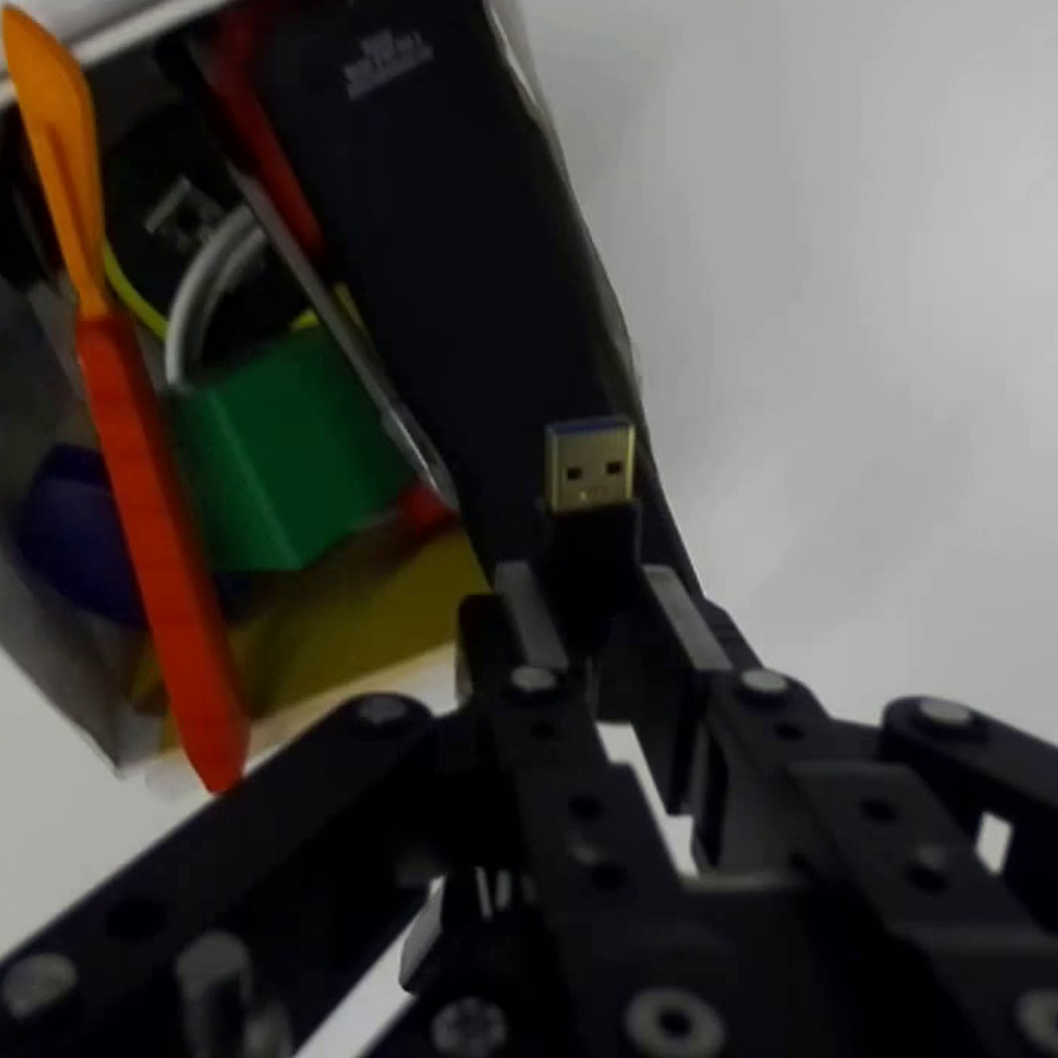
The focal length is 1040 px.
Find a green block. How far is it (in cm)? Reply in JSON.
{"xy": [293, 466], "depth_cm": 26.3}
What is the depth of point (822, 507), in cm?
39.5
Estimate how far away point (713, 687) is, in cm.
12.7
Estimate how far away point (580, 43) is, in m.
0.312
